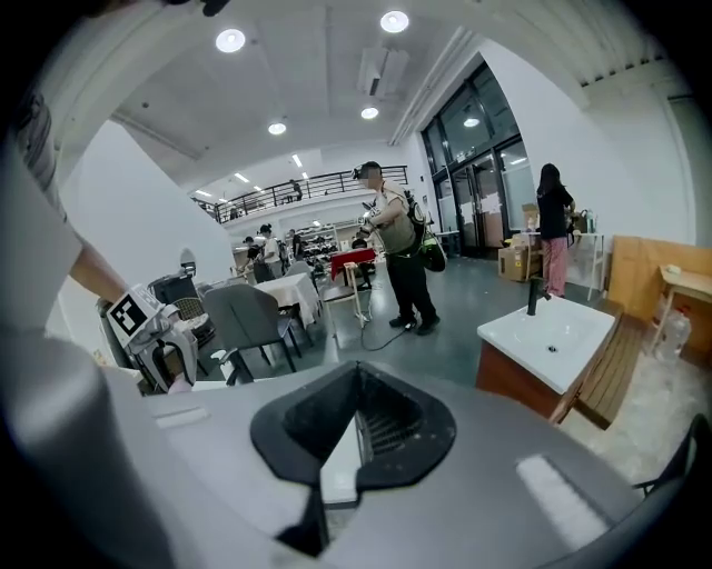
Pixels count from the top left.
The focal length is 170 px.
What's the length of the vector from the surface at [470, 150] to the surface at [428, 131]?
~2206 millimeters
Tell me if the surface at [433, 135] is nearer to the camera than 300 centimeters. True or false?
false
